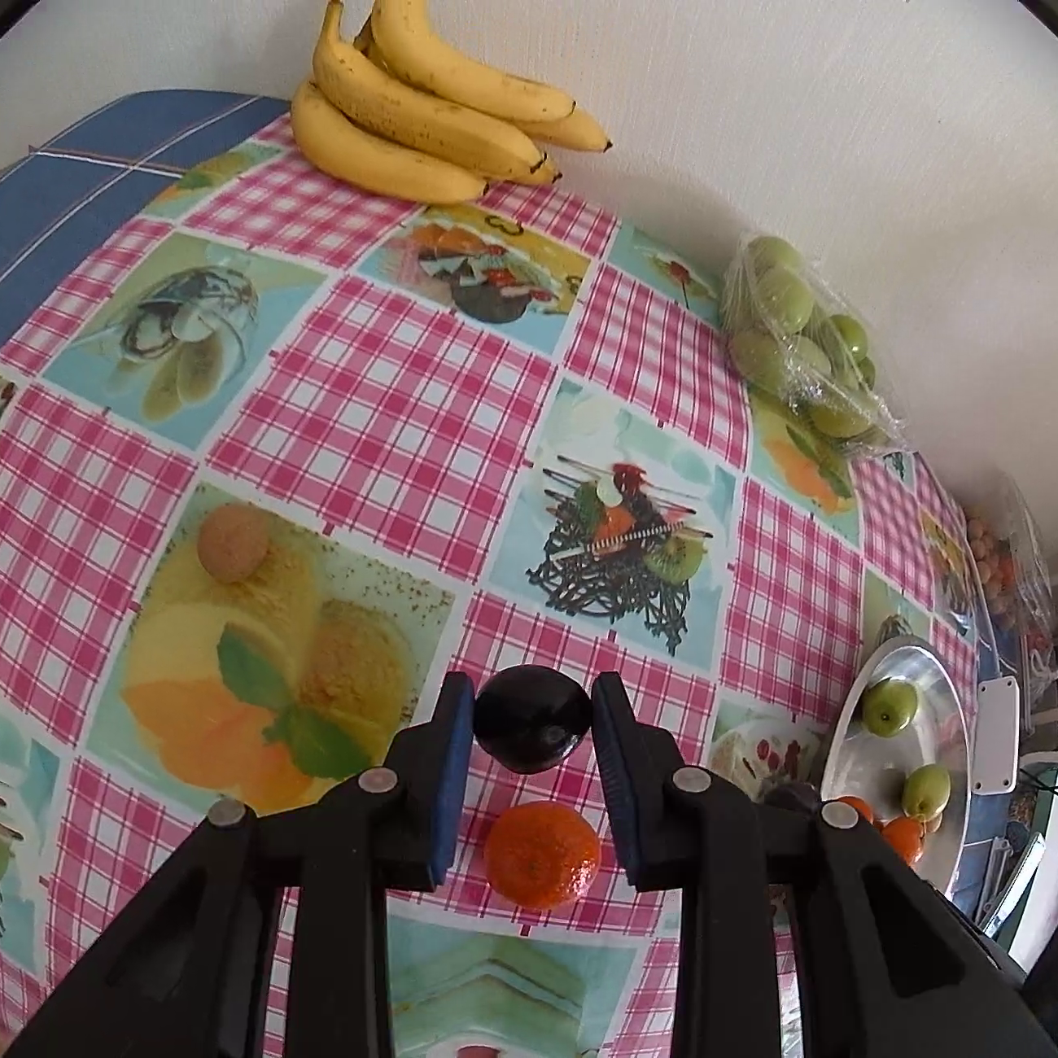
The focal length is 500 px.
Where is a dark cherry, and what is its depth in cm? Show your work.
Pixel: (531, 714)
Endpoints: (487, 681), (572, 750)
Size in pixels = sqrt((572 - 487)**2 + (750 - 681)**2) = 109 px
Actual size ~ 2.7 cm
Depth = focal length * actual size / size in pixels = 500 * 2.7 / 109 = 12.4 cm
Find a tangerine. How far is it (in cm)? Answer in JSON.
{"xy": [540, 850], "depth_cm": 14.1}
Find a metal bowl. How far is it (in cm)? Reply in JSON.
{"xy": [866, 766], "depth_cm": 24.8}
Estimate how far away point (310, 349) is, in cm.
20.0
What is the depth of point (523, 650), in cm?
19.5
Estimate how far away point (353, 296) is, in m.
0.215
